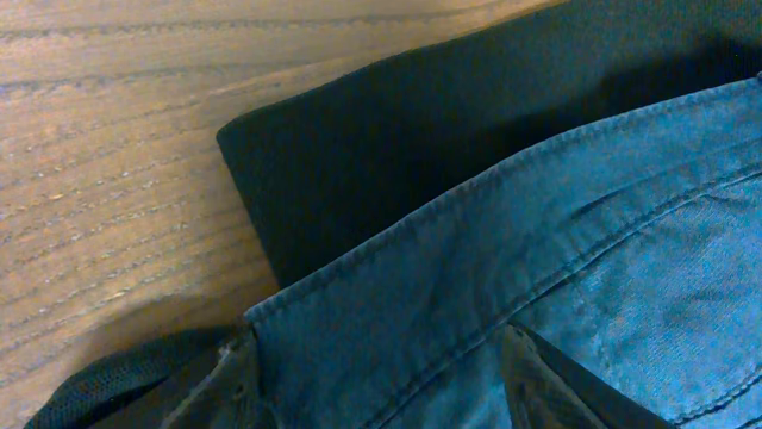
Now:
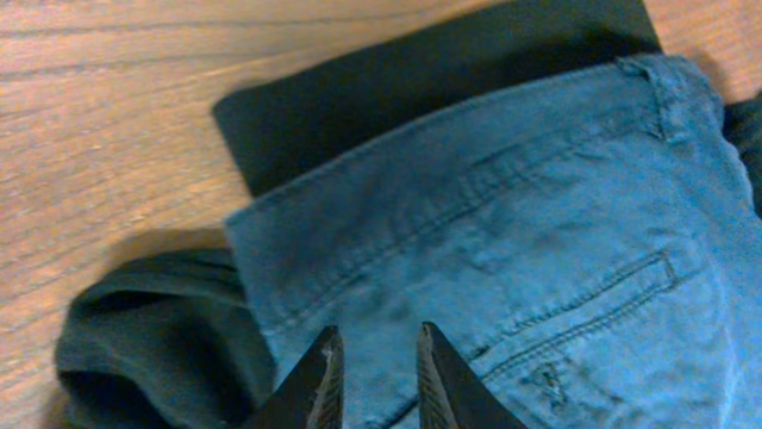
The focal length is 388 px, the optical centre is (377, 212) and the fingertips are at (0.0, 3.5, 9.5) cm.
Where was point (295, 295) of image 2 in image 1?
[350, 414]
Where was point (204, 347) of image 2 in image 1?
out of view
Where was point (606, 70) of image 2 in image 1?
[743, 87]
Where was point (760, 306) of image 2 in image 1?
out of view
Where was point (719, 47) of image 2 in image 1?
out of view
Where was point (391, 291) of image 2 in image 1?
[475, 396]
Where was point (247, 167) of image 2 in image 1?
[266, 222]
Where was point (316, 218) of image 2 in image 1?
[375, 305]
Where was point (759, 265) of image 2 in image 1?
out of view
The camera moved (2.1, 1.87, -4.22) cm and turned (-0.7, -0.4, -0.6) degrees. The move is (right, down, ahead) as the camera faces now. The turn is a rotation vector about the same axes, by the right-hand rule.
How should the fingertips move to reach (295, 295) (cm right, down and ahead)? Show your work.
In image 1: (350, 414)
Lens distortion: small
Without the rotation = (350, 414) rotated by (0.7, 0.4, 0.6) degrees = (351, 408)
Shift in y = 408 - 295 = 113 px
Pixels from centre = 408 - 212 = 196 px
Depth = (focal length * move down - pixels from centre * move ahead) / shift = (388 * 1.87 - 196 * (-4.22)) / 113 = (725.56 - (-827.12)) / 113 = 1552.68 / 113 = 13.7 cm
Right of the camera = (x - centre x) * depth / focal length = (295 - 377) * 13.7 / 388 = -2.9 cm
Down from the camera = (y - centre y) * depth / focal length = (295 - 212) * 13.7 / 388 = 2.9 cm
Offset = (right, down, depth) - fingertips = (-2.9, 2.9, 13.7) - (0.0, 3.5, 9.5) = (-2.9, -0.6, 4.2) cm
Between the fingers? no
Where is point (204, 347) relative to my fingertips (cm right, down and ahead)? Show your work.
In image 1: out of view, so can't triangulate
Estimated depth: about 13.9 cm
Right of the camera = (x - centre x) * depth / focal length = (204 - 377) * 13.9 / 388 = -6.2 cm
Down from the camera = (y - centre y) * depth / focal length = (347 - 212) * 13.9 / 388 = 4.8 cm
Offset = (right, down, depth) - fingertips = (-6.2, 4.8, 13.9) - (0.0, 3.5, 9.5) = (-6.2, 1.3, 4.4) cm
Between the fingers? no
